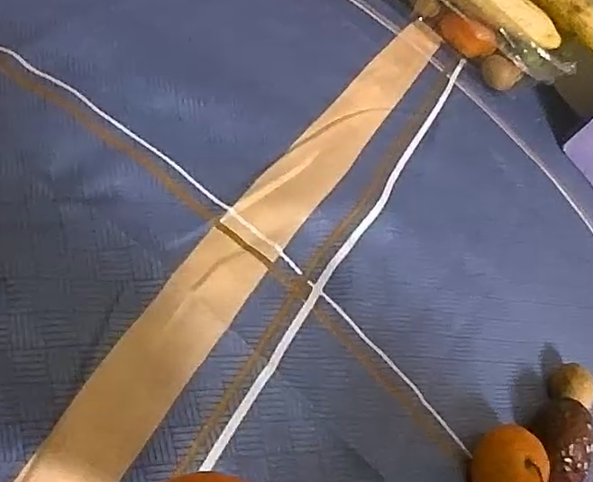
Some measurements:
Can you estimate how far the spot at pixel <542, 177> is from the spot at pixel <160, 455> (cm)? 31.4cm
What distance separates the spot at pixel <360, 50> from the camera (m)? 0.316m
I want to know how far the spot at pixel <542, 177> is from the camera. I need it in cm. 35.6cm
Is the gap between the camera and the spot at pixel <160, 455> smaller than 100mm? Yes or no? No
